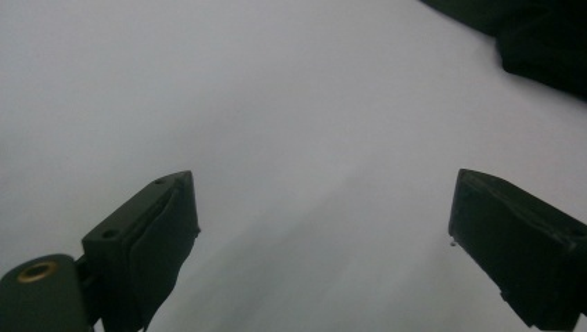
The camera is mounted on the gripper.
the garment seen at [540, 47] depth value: 0.198 m
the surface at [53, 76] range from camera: 0.176 m
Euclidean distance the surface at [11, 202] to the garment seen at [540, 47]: 0.313 m
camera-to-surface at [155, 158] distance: 0.152 m
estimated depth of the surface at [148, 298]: 0.067 m
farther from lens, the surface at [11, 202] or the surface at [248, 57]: The surface at [248, 57]
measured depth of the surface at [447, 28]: 0.223 m
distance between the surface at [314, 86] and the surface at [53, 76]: 0.155 m
